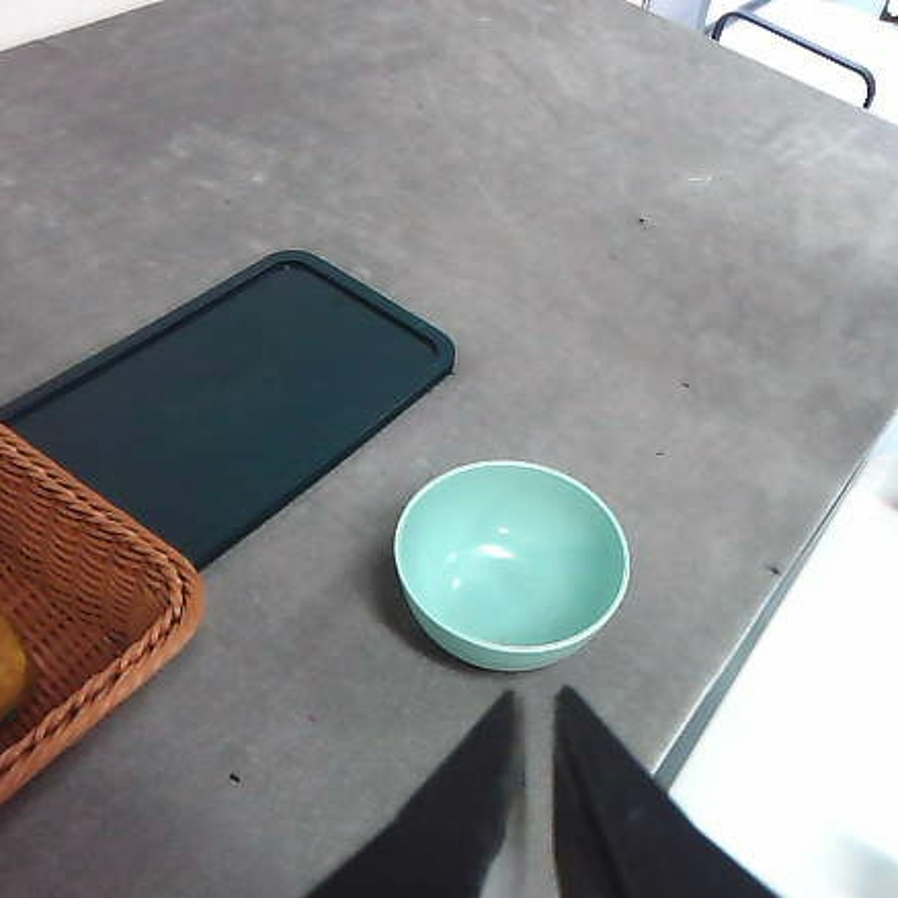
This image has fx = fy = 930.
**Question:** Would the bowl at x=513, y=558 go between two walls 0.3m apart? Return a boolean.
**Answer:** True

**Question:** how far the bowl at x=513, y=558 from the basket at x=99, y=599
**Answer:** Best guess: 20.9cm.

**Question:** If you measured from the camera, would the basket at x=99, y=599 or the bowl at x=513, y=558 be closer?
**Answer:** Closer: the basket

